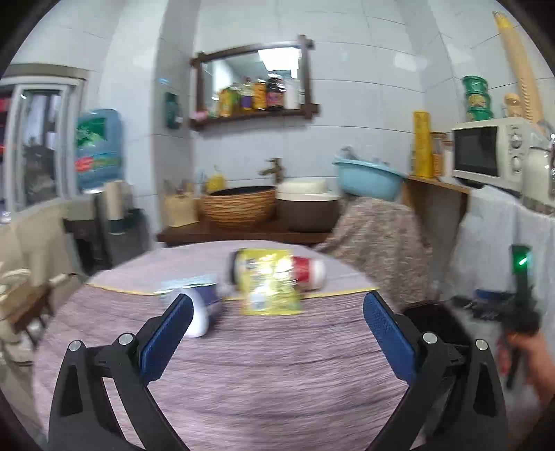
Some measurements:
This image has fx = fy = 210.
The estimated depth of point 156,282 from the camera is 46 centimetres.
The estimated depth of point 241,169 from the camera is 119 centimetres.
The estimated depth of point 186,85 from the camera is 99 centimetres.
